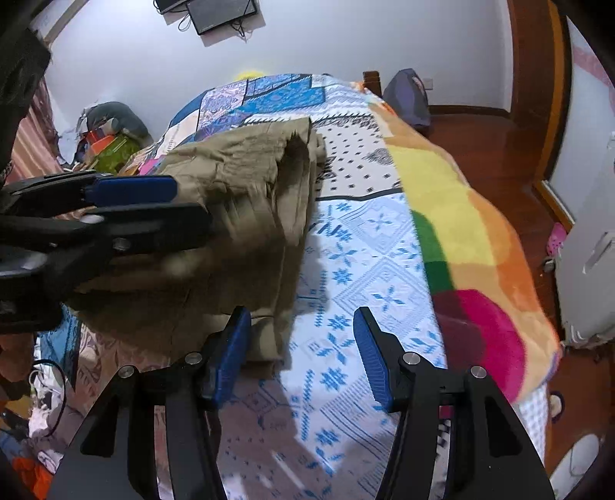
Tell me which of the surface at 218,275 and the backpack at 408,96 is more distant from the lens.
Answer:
The backpack at 408,96
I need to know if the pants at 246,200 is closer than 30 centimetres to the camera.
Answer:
Yes
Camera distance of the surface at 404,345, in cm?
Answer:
About 12.0 centimetres
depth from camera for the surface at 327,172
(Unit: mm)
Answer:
About 260 millimetres
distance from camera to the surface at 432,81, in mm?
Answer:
About 1173 millimetres
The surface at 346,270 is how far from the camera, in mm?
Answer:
About 167 millimetres
